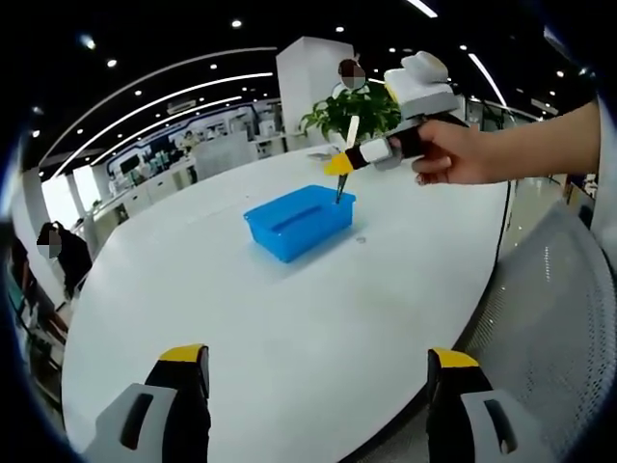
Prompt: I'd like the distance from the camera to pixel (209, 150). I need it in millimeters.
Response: 1336 millimeters

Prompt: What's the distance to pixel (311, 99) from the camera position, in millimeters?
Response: 2449 millimeters

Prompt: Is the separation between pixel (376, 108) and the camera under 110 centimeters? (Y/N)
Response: Y

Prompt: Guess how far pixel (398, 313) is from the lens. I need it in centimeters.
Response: 21.2 centimeters

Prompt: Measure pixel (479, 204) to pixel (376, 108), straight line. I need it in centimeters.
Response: 45.9 centimeters

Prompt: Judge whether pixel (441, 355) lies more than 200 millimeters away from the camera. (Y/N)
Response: N

